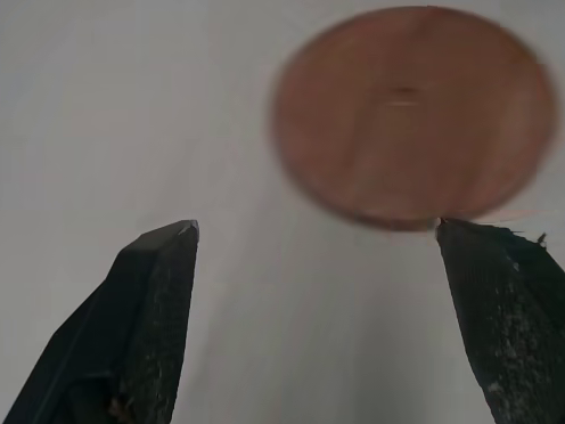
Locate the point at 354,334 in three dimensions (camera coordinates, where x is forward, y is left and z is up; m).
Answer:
(0.182, -0.029, -0.049)

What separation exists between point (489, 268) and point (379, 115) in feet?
0.521

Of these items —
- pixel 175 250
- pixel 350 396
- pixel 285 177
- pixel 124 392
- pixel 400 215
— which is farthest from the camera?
pixel 285 177

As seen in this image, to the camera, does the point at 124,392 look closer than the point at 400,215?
Yes

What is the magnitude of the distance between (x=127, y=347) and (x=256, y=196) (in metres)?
0.171

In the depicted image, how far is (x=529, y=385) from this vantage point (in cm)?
7.0

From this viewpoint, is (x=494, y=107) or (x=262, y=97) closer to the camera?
(x=494, y=107)

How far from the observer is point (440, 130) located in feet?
0.714

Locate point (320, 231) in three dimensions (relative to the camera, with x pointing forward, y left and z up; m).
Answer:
(0.216, -0.018, -0.009)

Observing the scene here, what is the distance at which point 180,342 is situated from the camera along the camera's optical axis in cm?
9.0

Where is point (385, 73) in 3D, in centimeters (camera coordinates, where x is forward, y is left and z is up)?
(24.0, -5.6, 7.5)

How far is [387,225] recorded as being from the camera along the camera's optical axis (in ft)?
0.674

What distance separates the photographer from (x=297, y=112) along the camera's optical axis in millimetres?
238

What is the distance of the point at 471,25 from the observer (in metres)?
0.246

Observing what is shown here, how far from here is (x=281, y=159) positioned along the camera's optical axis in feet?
0.780

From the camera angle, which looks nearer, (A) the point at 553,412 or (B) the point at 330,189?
(A) the point at 553,412

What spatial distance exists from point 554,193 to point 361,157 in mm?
89

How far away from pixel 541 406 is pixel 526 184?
0.166m

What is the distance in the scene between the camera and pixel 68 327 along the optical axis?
2.62 inches

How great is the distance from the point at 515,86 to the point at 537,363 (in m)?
0.195

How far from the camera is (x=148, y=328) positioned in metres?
0.069

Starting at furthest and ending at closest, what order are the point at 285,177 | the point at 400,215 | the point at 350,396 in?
1. the point at 285,177
2. the point at 400,215
3. the point at 350,396
